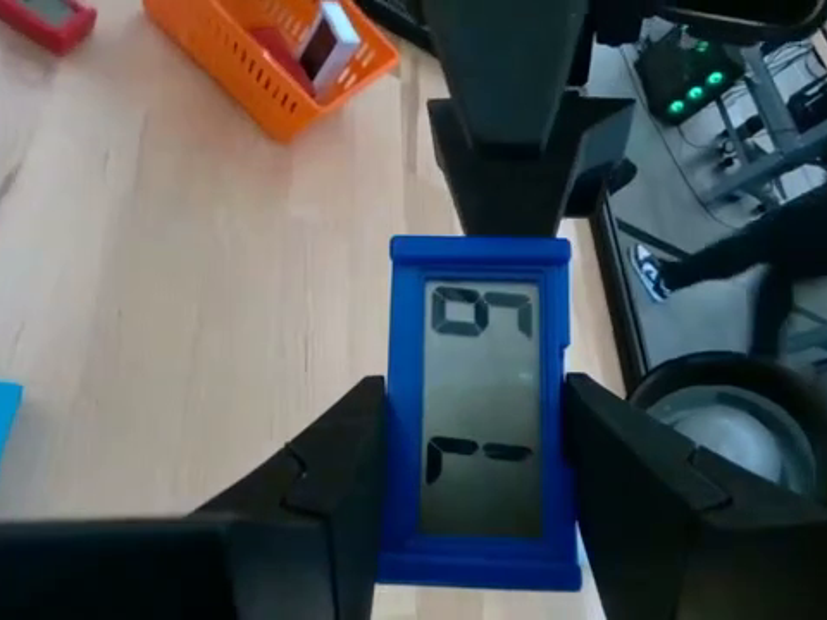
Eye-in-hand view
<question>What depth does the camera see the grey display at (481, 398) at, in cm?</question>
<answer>9.9 cm, roughly.</answer>
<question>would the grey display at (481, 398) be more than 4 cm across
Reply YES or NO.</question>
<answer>NO</answer>
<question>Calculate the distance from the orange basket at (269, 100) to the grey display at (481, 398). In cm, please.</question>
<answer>They're about 31.6 cm apart.</answer>
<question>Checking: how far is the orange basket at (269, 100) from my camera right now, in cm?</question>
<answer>Roughly 35.6 cm.</answer>
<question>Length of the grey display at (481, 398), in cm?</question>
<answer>About 4.4 cm, I think.</answer>
